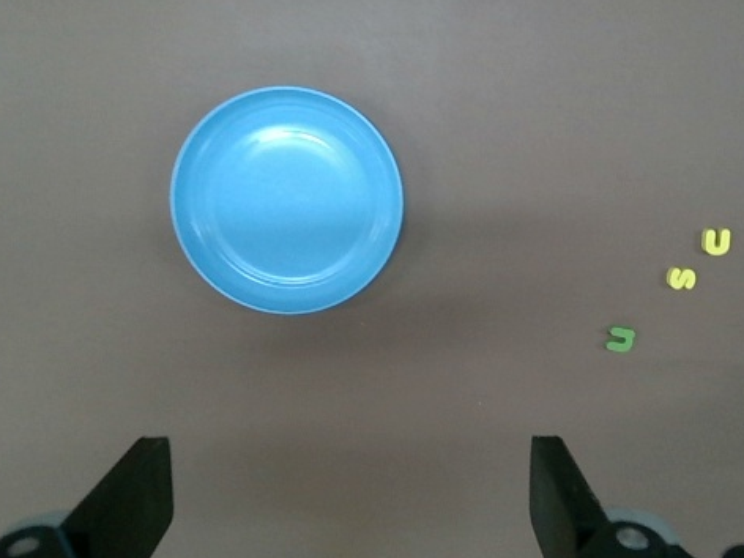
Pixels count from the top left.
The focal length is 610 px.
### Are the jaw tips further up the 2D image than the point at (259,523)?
yes

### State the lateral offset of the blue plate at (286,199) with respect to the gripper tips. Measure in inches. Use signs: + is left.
3.3

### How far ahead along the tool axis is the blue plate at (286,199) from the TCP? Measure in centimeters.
38.4

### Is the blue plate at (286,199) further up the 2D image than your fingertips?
yes

